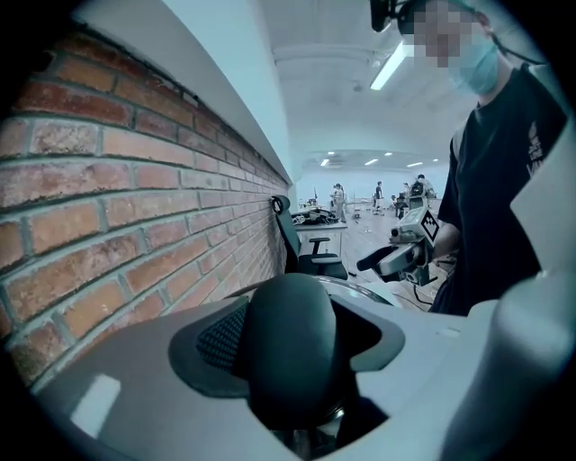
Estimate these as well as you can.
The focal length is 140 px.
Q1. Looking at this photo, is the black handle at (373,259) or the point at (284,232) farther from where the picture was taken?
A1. the point at (284,232)

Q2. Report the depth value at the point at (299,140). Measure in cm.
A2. 253.1 cm

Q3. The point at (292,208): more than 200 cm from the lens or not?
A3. yes

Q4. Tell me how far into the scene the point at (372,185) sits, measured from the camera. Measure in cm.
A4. 494.5 cm

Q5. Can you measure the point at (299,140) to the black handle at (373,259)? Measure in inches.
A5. 117.2 in

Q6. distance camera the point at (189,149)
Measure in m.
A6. 0.282 m

